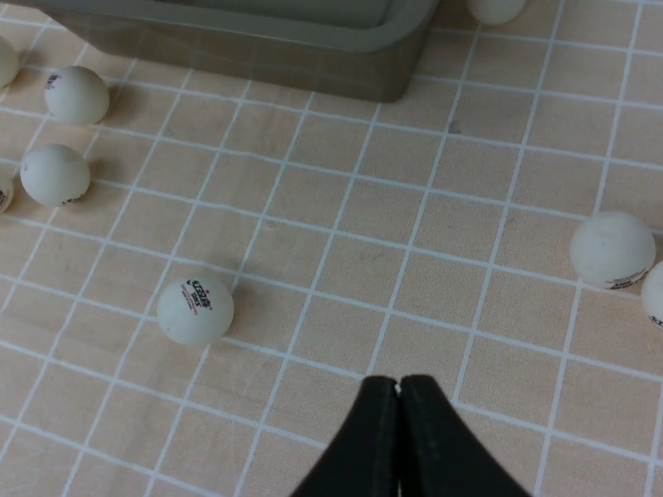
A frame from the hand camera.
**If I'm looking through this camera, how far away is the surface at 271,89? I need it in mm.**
About 430 mm.

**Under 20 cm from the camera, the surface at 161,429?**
Nope.

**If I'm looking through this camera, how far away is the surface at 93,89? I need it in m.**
About 0.432 m.

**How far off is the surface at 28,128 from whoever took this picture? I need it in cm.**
About 47.0 cm.

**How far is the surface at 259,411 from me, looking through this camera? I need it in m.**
About 0.341 m.

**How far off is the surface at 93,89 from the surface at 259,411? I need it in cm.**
About 24.4 cm.

